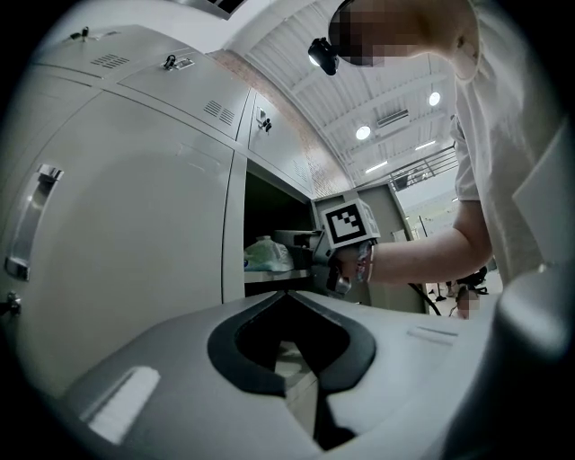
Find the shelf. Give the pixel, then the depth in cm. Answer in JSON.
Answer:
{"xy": [275, 277], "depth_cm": 27.3}

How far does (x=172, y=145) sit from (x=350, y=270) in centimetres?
33.3

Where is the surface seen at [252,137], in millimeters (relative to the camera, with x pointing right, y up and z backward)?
(-85, 213, -279)

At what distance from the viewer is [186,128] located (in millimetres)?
152

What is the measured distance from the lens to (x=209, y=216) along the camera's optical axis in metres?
0.156

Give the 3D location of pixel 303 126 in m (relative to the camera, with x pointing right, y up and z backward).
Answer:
(0.315, 2.117, -2.408)

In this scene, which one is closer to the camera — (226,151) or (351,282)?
(226,151)

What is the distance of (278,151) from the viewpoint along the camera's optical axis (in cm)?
35.9

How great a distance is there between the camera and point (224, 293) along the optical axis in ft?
0.460

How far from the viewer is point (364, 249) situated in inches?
7.76

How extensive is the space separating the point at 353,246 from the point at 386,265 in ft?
0.216

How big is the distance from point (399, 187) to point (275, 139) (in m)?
5.193

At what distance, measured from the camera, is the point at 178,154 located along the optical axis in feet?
0.451

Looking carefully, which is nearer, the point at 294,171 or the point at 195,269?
the point at 195,269

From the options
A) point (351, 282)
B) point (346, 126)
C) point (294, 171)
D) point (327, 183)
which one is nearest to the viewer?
point (351, 282)

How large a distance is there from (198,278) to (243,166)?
0.651 ft

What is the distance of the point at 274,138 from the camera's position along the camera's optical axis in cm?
36.8

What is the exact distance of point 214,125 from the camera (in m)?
0.199
